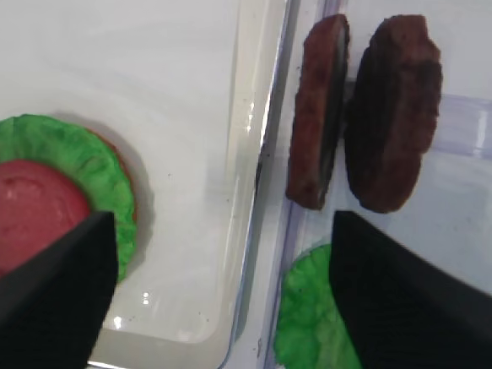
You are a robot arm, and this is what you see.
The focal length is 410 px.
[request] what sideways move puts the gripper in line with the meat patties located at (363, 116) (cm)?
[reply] Just about 7.0 centimeters right.
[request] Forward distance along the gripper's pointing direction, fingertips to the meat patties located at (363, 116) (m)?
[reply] Still 0.092 meters.
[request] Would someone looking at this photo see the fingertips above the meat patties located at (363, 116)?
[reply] No.
